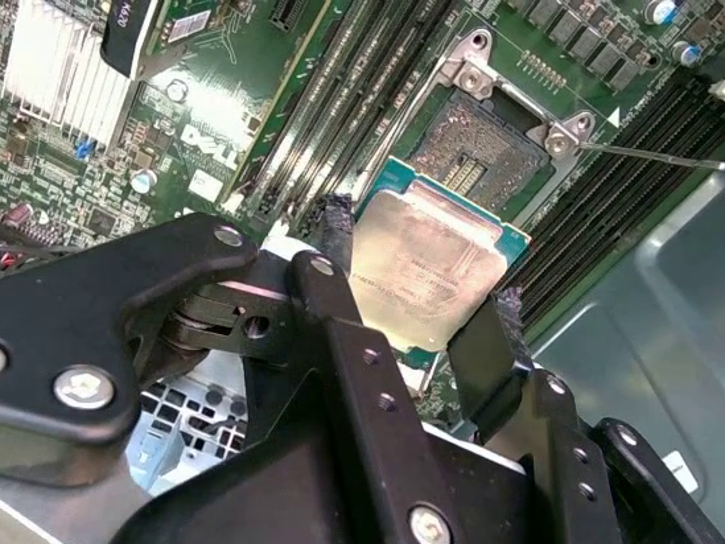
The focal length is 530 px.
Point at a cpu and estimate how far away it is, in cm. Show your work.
Position in the image: (443, 250)
Opposite edges: (353, 227), (478, 306)
Size in the image = sqrt((478 - 353)^2 + (306 - 227)^2) = 148 px
Physical size: about 4.2 cm
Distance from the camera = focal length * physical size / size in the image = 530 * 4.2 / 148 = 15.0 cm
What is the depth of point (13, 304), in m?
0.066
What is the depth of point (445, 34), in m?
0.200
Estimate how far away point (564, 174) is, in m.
0.229
